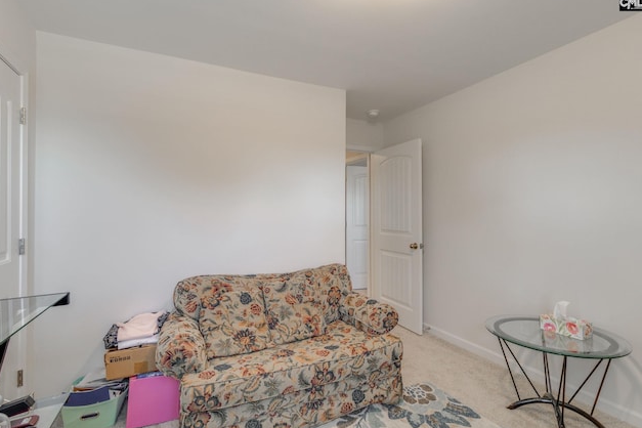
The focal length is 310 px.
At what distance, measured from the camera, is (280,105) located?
2.73 m

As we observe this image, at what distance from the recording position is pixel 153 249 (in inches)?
90.5

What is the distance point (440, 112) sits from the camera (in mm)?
3201

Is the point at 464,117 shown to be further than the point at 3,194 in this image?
Yes

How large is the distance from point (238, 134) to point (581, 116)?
8.23 feet

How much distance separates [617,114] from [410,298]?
2.31 m

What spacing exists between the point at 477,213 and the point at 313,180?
5.01ft

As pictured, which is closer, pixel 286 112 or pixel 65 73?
pixel 65 73

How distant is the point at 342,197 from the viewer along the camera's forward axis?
2.98m

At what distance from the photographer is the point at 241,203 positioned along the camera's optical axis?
8.46 feet

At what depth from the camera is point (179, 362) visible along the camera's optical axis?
164cm

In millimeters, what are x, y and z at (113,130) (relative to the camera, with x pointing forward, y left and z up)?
(2205, 1472, 591)

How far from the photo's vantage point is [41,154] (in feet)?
6.69

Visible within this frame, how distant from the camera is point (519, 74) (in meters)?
2.47

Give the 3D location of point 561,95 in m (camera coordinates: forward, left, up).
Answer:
(2.22, -1.72, 0.85)

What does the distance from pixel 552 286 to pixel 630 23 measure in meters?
1.74

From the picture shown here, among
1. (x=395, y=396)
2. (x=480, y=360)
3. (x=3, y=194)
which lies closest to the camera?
(x=3, y=194)

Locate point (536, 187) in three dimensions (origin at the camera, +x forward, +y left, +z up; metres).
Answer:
(2.37, -1.65, 0.20)

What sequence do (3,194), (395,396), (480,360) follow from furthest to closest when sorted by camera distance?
1. (480,360)
2. (395,396)
3. (3,194)

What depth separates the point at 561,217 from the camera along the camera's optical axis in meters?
2.21

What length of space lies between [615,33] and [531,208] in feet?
3.94

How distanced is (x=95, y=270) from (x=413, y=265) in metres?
2.82

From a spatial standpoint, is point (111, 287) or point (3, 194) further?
point (111, 287)
